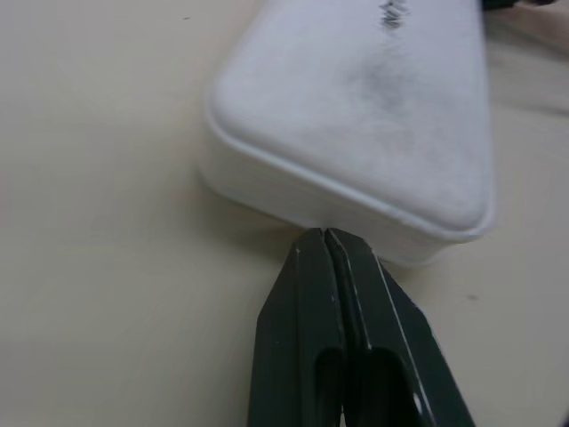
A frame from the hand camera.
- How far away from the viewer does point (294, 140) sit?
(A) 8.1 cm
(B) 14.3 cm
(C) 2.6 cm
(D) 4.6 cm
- (A) 8.1 cm
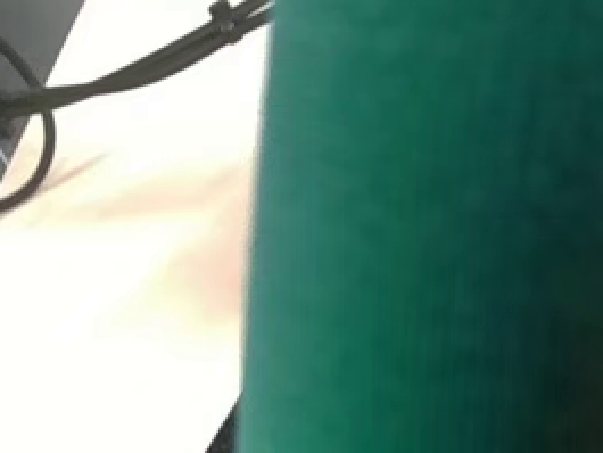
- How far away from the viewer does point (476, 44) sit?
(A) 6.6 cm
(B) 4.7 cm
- (B) 4.7 cm
